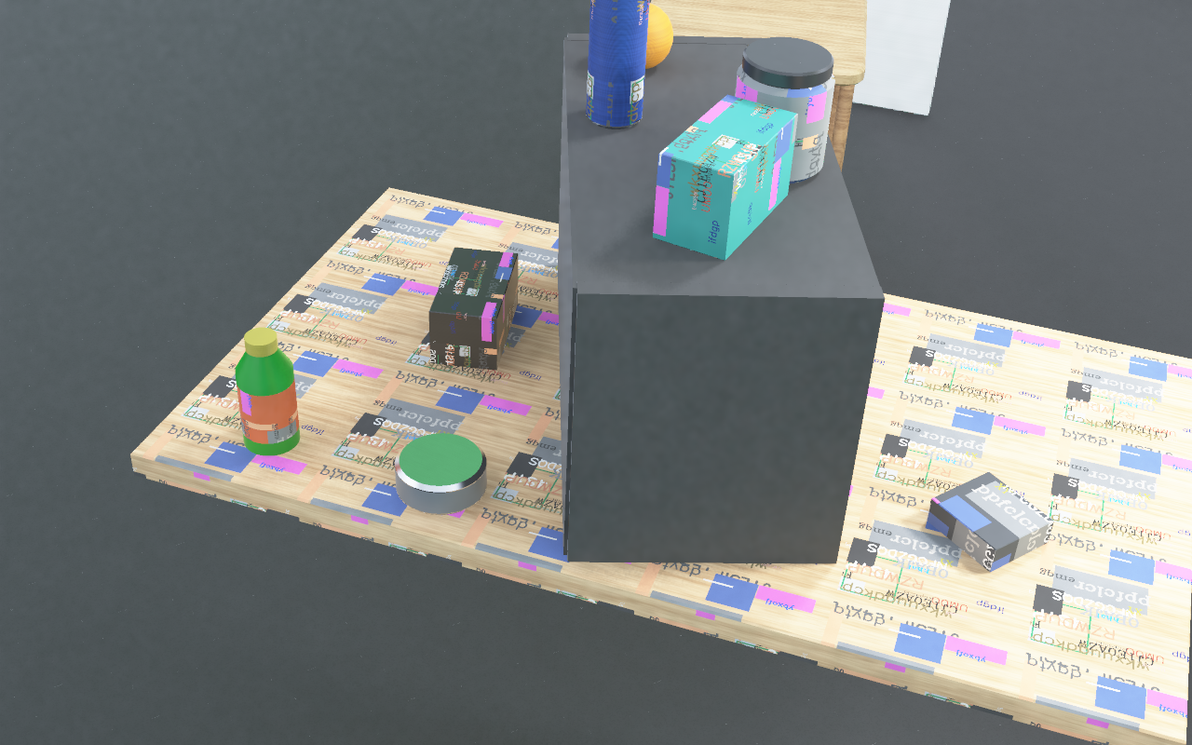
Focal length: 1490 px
What distance is the can at (440, 474) from the camera at?
[A] 241 centimeters
[B] 748 centimeters
[C] 425 centimeters
[D] 137 centimeters
Answer:
[D] 137 centimeters
what is distance of the box at (989, 521) to the camera
[A] 135 centimeters
[B] 78 centimeters
[C] 44 centimeters
Answer:
[A] 135 centimeters
Find the depth of the spot at (642, 494).
[A] 265 centimeters
[B] 129 centimeters
Answer:
[B] 129 centimeters
Measure the straight-line distance from the box at (989, 521) to the can at (440, 474).
[A] 20 centimeters
[B] 31 centimeters
[C] 50 centimeters
[D] 80 centimeters
Answer:
[C] 50 centimeters
How far into the scene is the spot at (842, 525), counting from the camera?
[A] 131 centimeters
[B] 88 centimeters
Answer:
[A] 131 centimeters
Is it more than 240 centimeters from the camera to the spot at (789, 63)?
[A] No
[B] Yes
Answer:
[A] No
